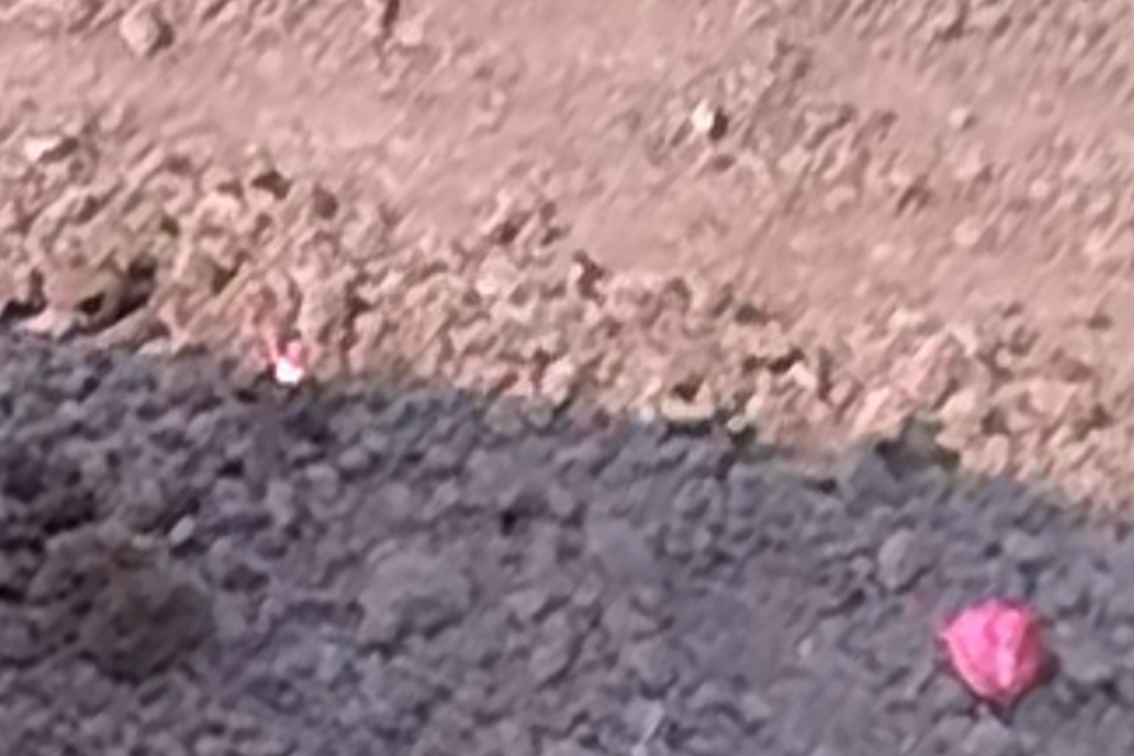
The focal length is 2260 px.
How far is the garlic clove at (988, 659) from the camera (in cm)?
66.3
